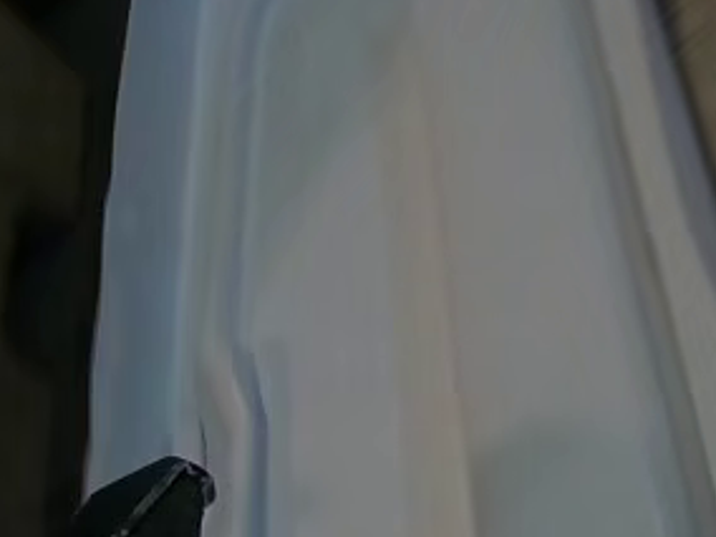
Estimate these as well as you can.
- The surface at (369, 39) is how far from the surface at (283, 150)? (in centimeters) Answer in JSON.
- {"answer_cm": 3}
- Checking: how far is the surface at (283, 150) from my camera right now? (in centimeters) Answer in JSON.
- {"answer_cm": 20}
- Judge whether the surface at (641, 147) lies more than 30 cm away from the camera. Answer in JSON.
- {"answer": false}
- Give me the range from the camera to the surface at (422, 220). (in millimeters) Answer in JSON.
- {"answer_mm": 167}
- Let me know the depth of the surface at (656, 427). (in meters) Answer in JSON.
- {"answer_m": 0.13}
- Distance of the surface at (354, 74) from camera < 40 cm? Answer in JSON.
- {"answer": true}
